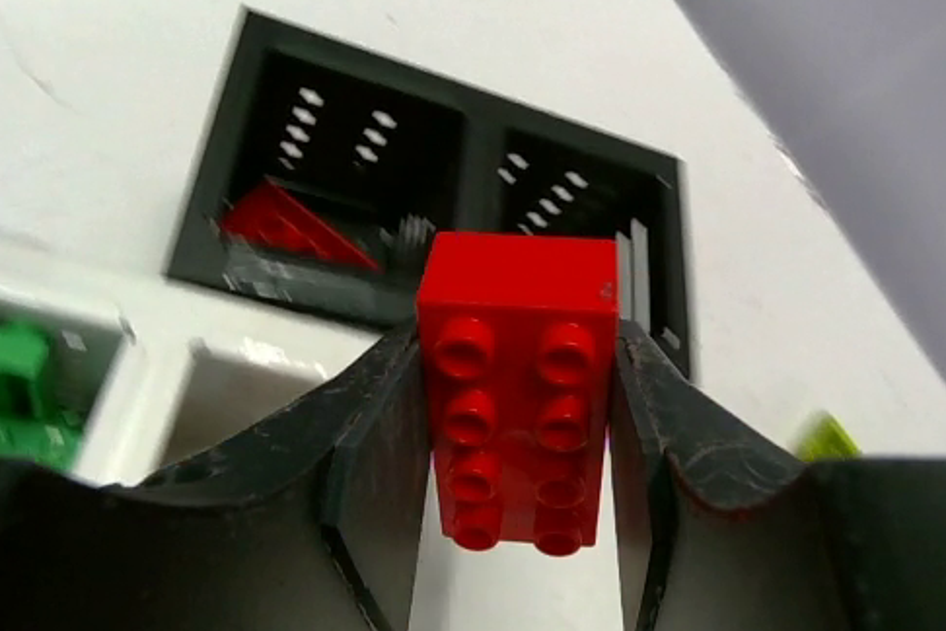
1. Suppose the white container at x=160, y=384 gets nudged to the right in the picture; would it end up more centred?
yes
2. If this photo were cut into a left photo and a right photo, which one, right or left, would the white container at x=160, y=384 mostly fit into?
left
